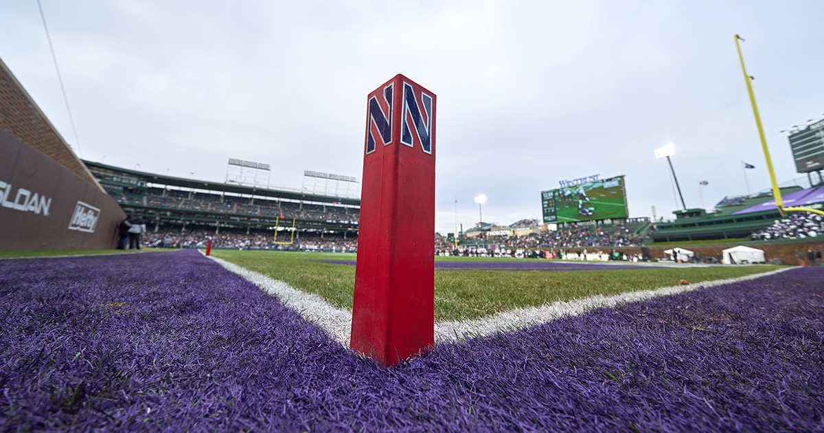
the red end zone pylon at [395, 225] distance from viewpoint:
0.522 m.
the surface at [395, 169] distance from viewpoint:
0.525 m.
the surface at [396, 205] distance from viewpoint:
0.523 m.
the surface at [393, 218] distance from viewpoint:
0.522 m.
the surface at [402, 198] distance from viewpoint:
0.529 m.
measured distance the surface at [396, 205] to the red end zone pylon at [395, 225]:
0.032 m.
